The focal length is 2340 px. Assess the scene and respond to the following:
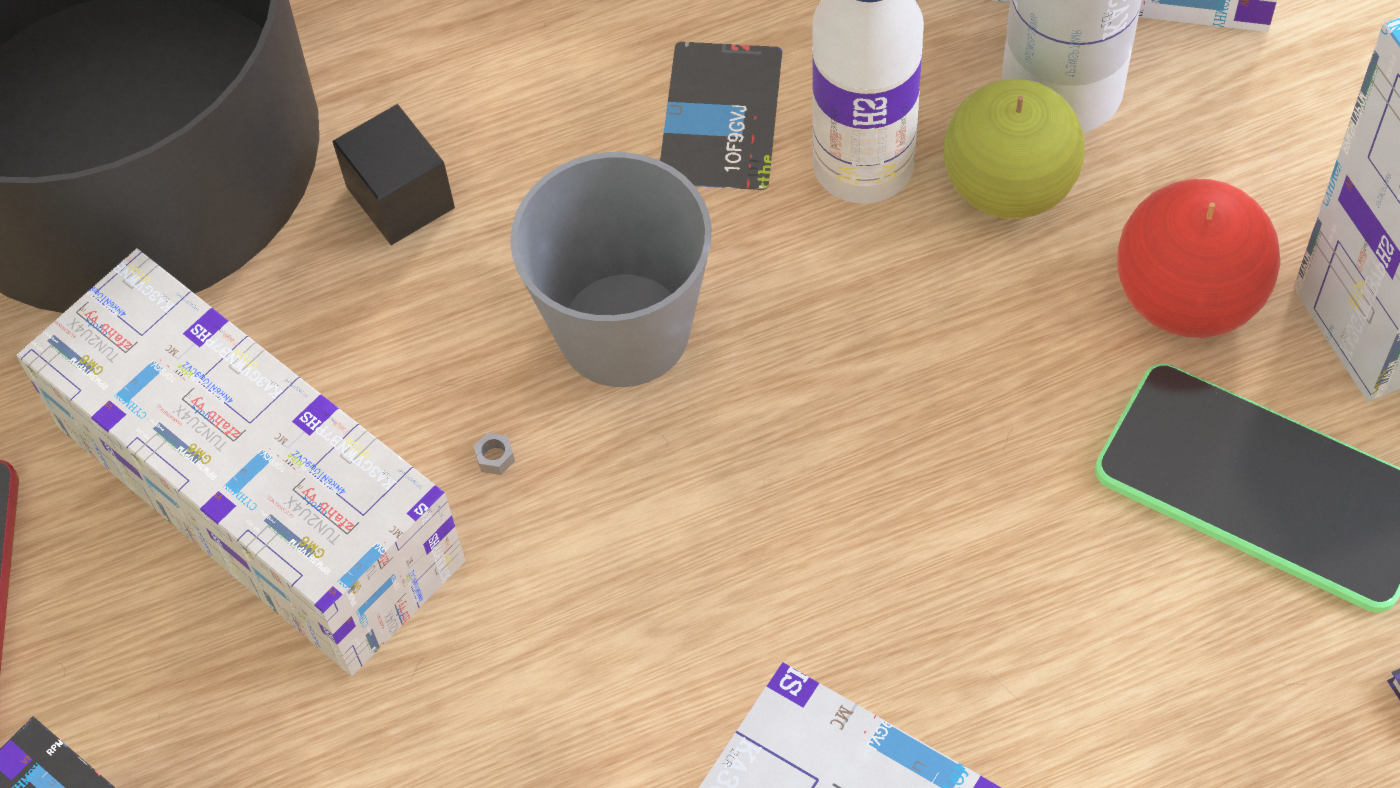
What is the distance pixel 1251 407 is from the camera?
104.9cm

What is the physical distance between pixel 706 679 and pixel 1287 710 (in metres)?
0.246

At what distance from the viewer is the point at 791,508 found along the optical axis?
41.07 inches

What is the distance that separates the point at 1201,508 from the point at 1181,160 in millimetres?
191

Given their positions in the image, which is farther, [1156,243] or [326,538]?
[1156,243]

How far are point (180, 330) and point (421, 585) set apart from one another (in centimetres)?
15.4

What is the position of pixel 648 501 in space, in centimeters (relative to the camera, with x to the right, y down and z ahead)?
(-2.3, 4.8, 104.8)

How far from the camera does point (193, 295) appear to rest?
3.380 feet

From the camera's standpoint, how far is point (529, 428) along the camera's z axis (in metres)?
1.069

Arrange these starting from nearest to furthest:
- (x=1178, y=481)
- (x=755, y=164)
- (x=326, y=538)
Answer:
(x=326, y=538)
(x=1178, y=481)
(x=755, y=164)

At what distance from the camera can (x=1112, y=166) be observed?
44.32 inches

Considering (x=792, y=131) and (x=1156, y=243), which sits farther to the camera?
(x=792, y=131)

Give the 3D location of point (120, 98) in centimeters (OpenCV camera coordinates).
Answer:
(-28.9, -14.7, 116.6)

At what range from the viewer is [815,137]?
110.3 cm

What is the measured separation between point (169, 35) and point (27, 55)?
2.84 inches

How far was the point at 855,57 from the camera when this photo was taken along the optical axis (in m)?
1.026

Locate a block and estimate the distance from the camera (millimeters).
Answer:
(394, 174), 1091 millimeters

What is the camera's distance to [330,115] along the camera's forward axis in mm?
1160

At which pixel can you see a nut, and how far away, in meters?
(494, 443), 1.061 meters
